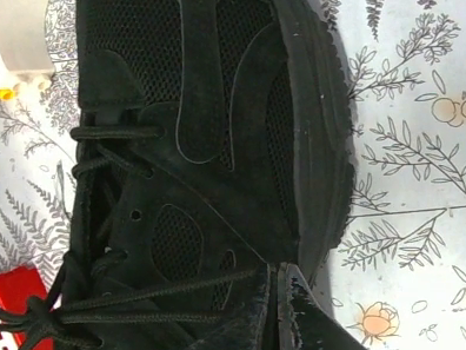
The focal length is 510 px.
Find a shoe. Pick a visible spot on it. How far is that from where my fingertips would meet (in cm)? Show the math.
Where the fingertips would meet: at (278, 276), depth ≈ 14.9 cm
Shoe: at (212, 172), depth ≈ 17.9 cm
Forward = object depth − fingertip depth = 17.9 − 14.9 = 3.0 cm
Right of the fingertips ≈ -2.3 cm
Down from the fingertips ≈ -3.2 cm
Total distance = √(forward² + right² + down²) = √(3.0² + (-2.3)² + (-3.2)²) = 5.0 cm
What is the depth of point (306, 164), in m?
0.188
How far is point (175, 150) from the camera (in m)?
0.177
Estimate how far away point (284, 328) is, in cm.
9.6
